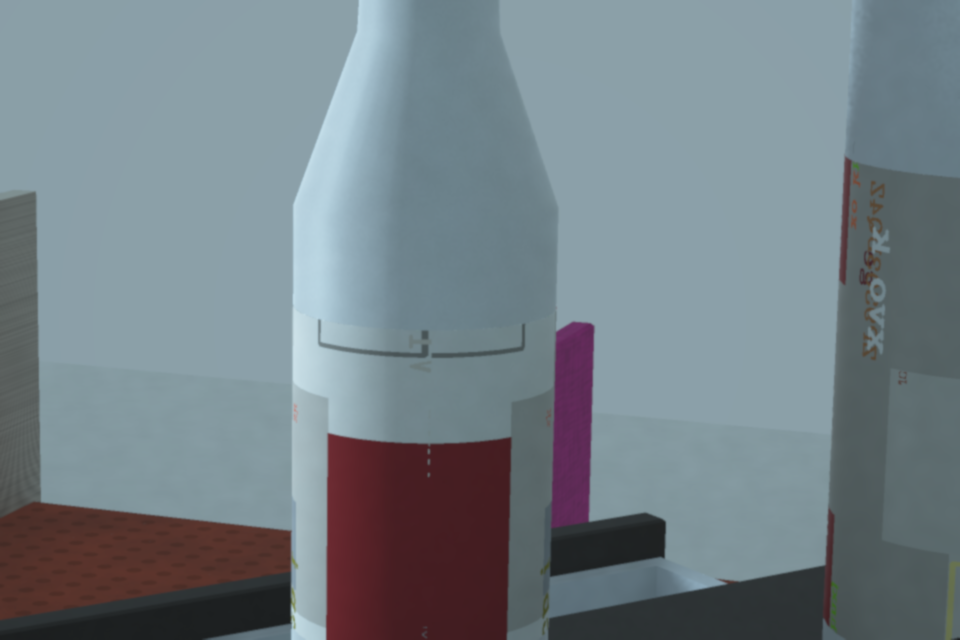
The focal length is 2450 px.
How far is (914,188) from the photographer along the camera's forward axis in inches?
20.97

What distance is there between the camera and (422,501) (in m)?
0.54

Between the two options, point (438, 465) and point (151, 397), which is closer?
point (438, 465)

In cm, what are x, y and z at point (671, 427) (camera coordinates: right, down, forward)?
(42.5, 23.9, 543.1)

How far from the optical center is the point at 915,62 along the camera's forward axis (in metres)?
0.53

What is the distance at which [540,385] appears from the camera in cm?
54.8

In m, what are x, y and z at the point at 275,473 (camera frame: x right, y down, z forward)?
(-0.415, 0.311, 4.965)

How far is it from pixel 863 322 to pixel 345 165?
12.2cm

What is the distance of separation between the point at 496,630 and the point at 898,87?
0.15 metres

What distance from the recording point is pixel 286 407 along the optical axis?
555.4 cm

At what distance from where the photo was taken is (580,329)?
2.91 metres

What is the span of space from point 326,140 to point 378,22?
29 millimetres

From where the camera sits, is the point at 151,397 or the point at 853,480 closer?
the point at 853,480

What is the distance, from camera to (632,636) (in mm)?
692

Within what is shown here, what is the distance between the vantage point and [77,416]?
213.68 inches

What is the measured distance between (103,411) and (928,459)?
5033mm

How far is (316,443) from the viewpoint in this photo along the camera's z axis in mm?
545

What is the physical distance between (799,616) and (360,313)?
23.4cm

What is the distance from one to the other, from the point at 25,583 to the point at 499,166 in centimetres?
131.6

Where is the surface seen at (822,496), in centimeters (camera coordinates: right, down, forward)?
(68.1, 35.1, 486.7)
